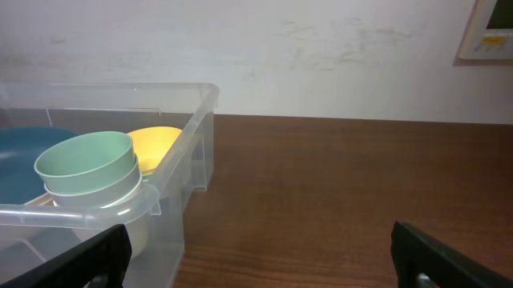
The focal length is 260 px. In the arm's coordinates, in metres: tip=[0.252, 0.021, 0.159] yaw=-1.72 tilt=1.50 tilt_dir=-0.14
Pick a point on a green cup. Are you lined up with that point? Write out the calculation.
Green cup: at (70, 164)
Spot straight below the gripper: below the image
Gap right in the image ≈ -0.173 m
Gap up in the image ≈ 0.132 m
Image right, in the arm's axes = (cos(yaw), sin(yaw)) = (cos(-1.72), sin(-1.72)) = (-0.149, -0.989)
Image up, in the arm's axes = (-sin(yaw), cos(yaw)) = (0.989, -0.149)
Move = gap right × image right + gap up × image up = -0.173 × (-0.149, -0.989) + 0.132 × (0.989, -0.149) = (0.156, 0.151) m
New position = tip + move = (0.252, 0.021) + (0.156, 0.151) = (0.408, 0.172) m
Distance to move = √(0.156² + 0.151²) = 0.217 m
Lined up (within 0.02 m)? 0.217 ≥ 0.02, so no
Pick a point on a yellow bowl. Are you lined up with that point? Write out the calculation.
Yellow bowl: at (154, 139)
Spot straight below the gripper: below the image
Gap right in the image ≈ -0.157 m
Gap up in the image ≈ 0.283 m
Image right, in the arm's axes = (cos(yaw), sin(yaw)) = (cos(-1.72), sin(-1.72)) = (-0.149, -0.989)
Image up, in the arm's axes = (-sin(yaw), cos(yaw)) = (0.989, -0.149)
Move = gap right × image right + gap up × image up = -0.157 × (-0.149, -0.989) + 0.283 × (0.989, -0.149) = (0.303, 0.113) m
New position = tip + move = (0.252, 0.021) + (0.303, 0.113) = (0.555, 0.134) m
Distance to move = √(0.303² + 0.113²) = 0.323 m
Lined up (within 0.02 m)? 0.323 ≥ 0.02, so no
